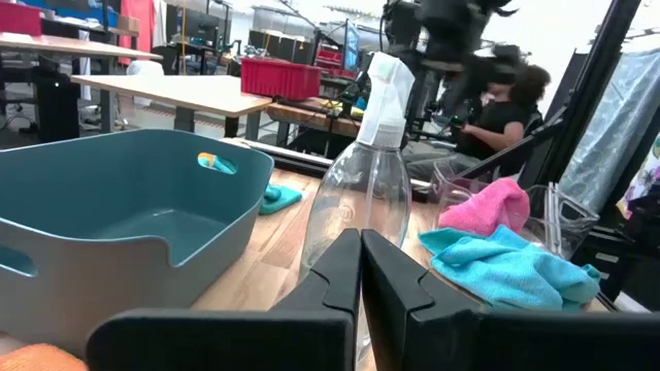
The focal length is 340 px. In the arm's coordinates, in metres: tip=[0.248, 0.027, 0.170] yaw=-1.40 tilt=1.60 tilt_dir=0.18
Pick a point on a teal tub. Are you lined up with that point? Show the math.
Teal tub: pixel (114, 221)
Where the gripper would land if lowered vertically: below the picture
Gap right in the picture ~ -0.253 m
Gap up in the picture ~ 0.274 m
Picture right, in the arm's axes = (cos(yaw), sin(yaw)) = (cos(-1.40), sin(-1.40)) = (0.170, -0.985)
Picture up, in the arm's axes = (-sin(yaw), cos(yaw)) = (0.985, 0.170)
Move = gap right * picture right + gap up * picture up = -0.253 * (0.170, -0.985) + 0.274 * (0.985, 0.170) = (0.227, 0.296) m
Goal = tip + move = (0.248, 0.027) + (0.227, 0.296) = (0.475, 0.323) m
Distance to move = sqrt(0.227**2 + 0.296**2) = 0.373 m
Lined up (within 0.02 m)? 0.373 >= 0.02, so no
